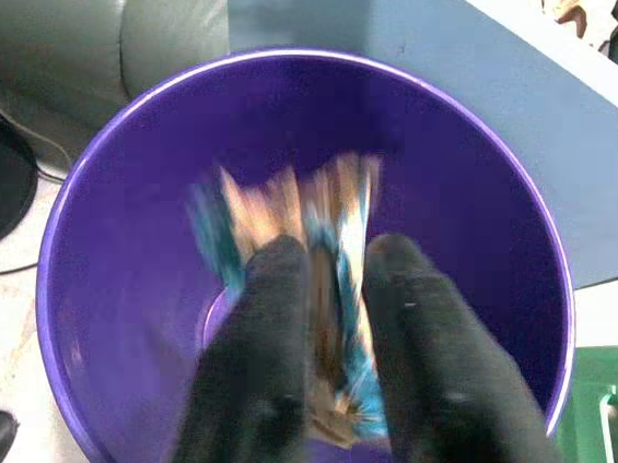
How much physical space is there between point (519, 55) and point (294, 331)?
0.775ft

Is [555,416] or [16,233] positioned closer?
[555,416]

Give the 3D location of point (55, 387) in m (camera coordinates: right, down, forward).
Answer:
(-0.109, 0.067, 0.187)

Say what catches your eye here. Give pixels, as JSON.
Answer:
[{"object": "wrapper", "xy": [278, 210]}]

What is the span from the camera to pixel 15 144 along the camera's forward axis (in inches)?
32.31

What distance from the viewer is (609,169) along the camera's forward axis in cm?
25.2

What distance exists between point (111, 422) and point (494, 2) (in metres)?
0.296

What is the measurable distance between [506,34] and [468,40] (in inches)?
0.84

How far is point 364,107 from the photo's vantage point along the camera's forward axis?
29.0cm

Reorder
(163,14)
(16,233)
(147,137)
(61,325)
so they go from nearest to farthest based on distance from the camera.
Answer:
1. (61,325)
2. (147,137)
3. (163,14)
4. (16,233)

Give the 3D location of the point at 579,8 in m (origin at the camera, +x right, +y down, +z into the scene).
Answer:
(0.303, -0.251, 0.501)

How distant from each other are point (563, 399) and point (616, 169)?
0.129m

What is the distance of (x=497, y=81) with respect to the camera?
10.13 inches

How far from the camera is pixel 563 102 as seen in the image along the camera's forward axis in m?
0.242

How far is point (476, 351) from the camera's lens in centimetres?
6.2

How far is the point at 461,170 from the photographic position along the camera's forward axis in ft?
0.957

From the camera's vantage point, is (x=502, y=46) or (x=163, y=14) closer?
(x=502, y=46)

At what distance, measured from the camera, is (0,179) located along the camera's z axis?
2.602 feet
